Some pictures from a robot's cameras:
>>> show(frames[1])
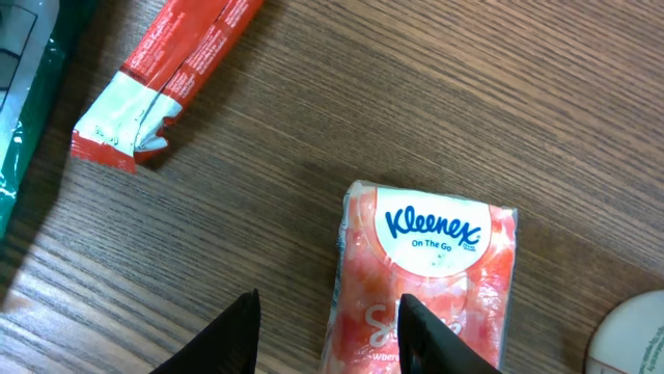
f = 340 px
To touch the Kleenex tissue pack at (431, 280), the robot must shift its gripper 0.031 m to the right, 0.004 m up and 0.008 m forward.
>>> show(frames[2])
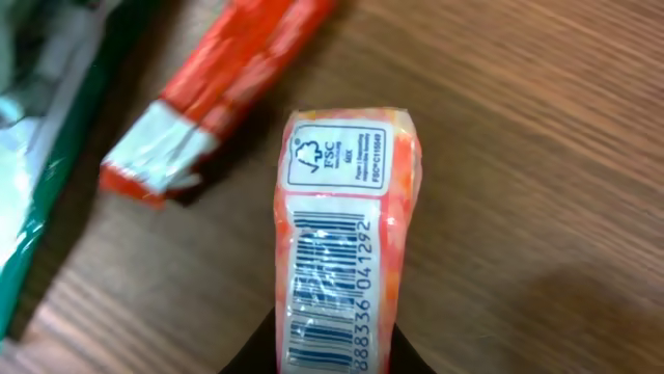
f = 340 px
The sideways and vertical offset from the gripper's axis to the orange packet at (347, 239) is 0.004 m to the right and 0.035 m up.
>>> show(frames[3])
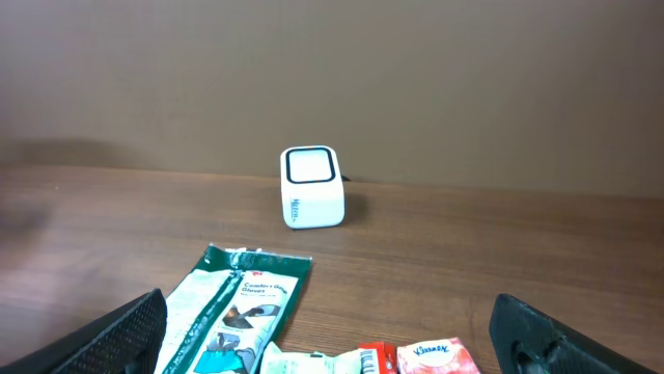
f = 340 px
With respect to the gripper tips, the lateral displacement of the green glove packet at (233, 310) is 0.094 m to the left.
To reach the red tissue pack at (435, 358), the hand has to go right.
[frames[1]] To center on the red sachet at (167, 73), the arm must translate left.
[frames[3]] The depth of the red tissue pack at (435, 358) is 0.272 m.
